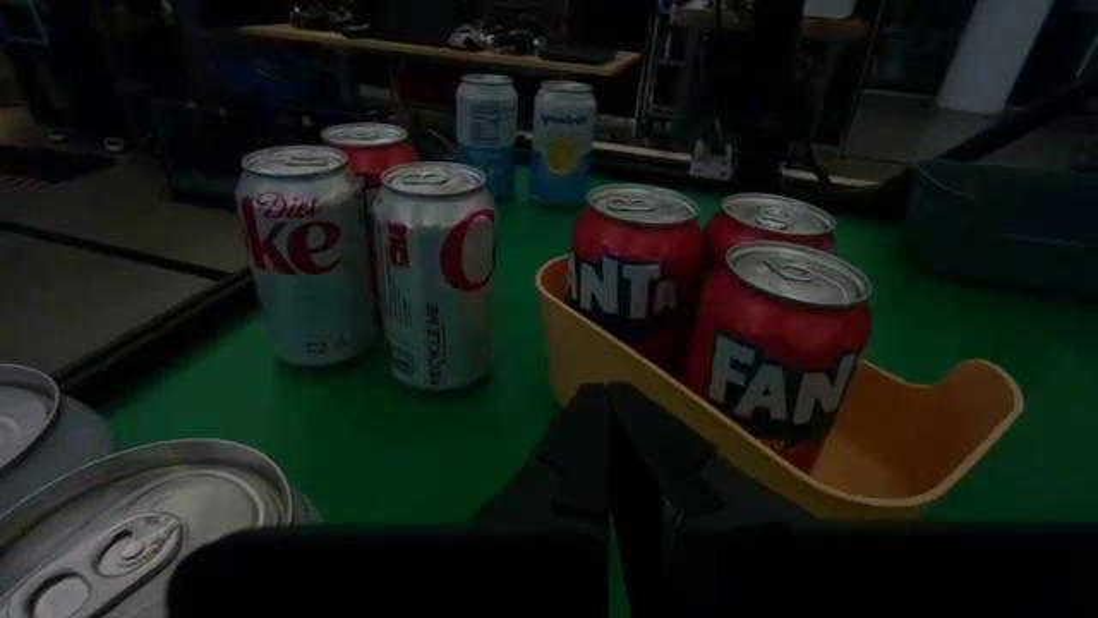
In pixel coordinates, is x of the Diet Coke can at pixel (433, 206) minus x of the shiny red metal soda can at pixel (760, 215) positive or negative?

negative

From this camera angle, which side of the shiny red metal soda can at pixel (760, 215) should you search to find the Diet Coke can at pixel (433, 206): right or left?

left

